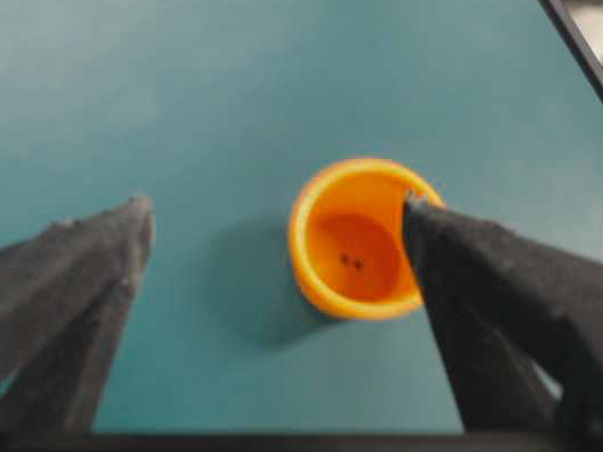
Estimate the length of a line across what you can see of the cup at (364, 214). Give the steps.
Real size ≈ 6.0 cm
Edge pixels: (344, 318), (376, 159)
Size in pixels = √((376 - 344)² + (318 - 159)²) = 162 px
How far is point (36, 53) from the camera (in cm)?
36.3
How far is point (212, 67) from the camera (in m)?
0.361
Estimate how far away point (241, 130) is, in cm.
34.8
